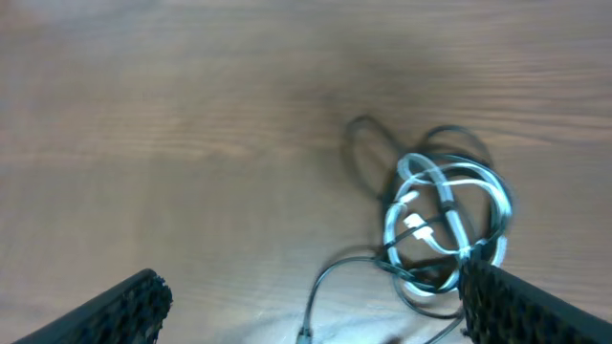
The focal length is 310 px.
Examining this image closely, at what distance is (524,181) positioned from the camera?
33.7cm

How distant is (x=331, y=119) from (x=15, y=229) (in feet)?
1.429

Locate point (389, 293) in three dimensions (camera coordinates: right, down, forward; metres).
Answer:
(0.086, 0.128, 0.327)

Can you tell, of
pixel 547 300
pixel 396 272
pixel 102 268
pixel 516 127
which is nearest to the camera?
pixel 547 300

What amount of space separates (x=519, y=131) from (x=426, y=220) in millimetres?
149

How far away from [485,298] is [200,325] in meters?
0.343

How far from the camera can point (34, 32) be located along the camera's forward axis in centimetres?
48.5

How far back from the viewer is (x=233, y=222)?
1.206 feet

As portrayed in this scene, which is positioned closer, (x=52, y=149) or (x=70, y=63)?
(x=52, y=149)

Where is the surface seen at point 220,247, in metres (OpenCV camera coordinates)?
(-0.102, 0.087, 0.362)

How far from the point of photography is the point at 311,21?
1.389ft

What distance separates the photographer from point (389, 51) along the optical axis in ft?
1.302

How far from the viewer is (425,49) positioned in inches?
15.39

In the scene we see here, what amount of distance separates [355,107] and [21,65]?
512 millimetres

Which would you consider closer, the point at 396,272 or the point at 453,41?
the point at 396,272

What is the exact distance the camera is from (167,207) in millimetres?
383

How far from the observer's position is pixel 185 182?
15.28 inches
